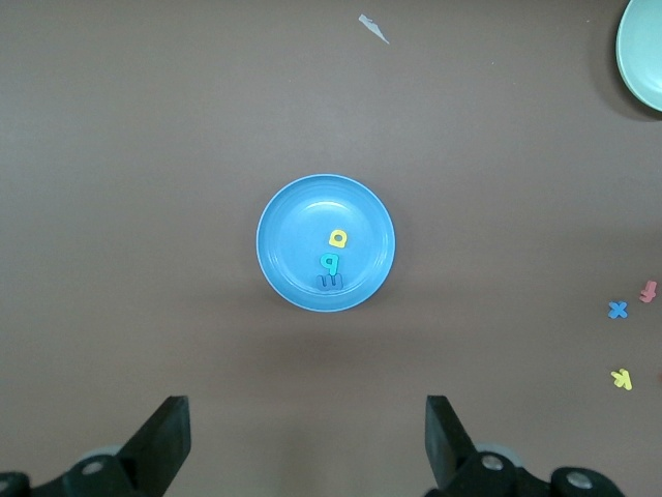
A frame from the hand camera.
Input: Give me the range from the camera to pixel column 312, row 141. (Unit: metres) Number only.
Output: 0.574
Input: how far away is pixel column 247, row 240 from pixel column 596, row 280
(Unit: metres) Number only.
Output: 0.524
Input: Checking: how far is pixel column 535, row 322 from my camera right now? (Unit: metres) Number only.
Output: 0.606
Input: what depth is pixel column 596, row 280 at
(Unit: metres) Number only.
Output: 0.596
